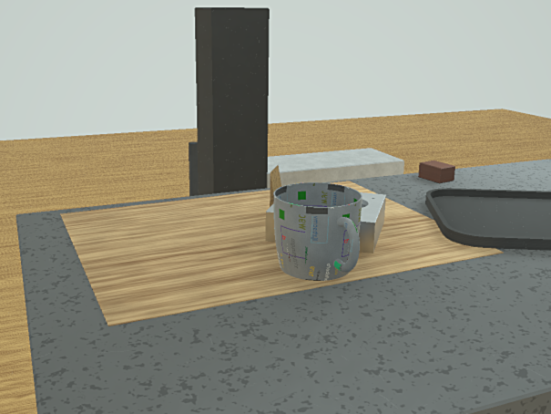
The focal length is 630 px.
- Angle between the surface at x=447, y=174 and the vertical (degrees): 0
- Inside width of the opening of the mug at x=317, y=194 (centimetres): 9.6
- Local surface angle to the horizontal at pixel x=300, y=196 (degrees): 89
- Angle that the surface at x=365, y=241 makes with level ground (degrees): 90
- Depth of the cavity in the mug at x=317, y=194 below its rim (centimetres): 8.4
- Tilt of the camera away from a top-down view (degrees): 72
